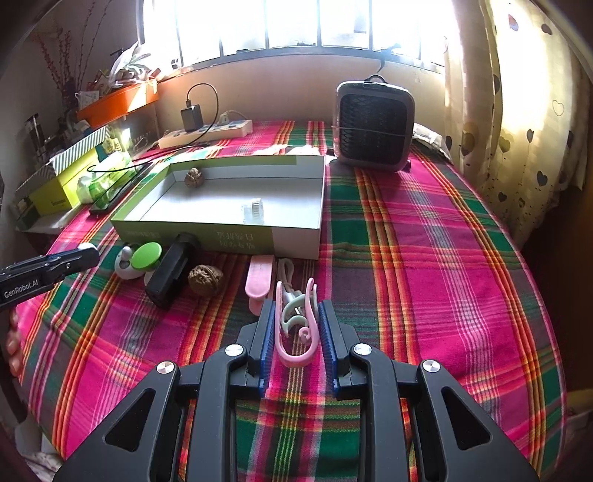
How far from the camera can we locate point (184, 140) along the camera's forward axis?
0.48 m

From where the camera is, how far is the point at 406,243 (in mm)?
208

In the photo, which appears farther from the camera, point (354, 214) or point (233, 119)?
point (233, 119)

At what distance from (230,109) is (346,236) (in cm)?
57.6

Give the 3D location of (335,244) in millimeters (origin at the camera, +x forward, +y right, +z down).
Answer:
(211, 38, -4)

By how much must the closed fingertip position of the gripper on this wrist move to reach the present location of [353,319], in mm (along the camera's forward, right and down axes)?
(28, 42, 15)

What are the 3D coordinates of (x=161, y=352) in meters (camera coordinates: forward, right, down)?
(0.138, -0.101, 0.079)

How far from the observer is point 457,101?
33.0 centimetres

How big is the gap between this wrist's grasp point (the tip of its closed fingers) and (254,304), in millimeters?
40

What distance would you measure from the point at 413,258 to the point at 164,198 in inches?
12.86

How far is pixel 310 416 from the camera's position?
0.11 meters

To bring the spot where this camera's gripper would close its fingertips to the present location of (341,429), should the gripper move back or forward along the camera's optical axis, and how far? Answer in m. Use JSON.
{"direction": "back", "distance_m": 0.027}

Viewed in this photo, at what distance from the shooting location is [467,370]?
0.11 metres

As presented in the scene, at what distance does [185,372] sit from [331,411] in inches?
3.65

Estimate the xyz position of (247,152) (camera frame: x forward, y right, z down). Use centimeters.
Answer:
(38.2, -8.6, -17.4)

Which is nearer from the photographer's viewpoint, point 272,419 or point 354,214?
point 272,419

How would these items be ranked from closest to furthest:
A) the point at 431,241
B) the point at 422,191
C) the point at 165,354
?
the point at 165,354, the point at 431,241, the point at 422,191

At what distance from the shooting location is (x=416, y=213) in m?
0.24

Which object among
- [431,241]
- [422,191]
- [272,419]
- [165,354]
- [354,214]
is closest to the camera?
[272,419]

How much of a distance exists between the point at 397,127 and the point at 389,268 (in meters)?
0.20

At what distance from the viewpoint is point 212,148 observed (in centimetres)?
41.4

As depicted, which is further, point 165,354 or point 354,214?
point 354,214

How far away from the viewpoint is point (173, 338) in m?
0.15

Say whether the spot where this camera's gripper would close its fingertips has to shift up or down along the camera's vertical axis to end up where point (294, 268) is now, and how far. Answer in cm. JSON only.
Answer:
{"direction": "up", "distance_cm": 2.0}

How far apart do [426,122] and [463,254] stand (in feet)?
1.68

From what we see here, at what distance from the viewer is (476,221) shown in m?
0.23

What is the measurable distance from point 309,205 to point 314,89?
1.484 ft
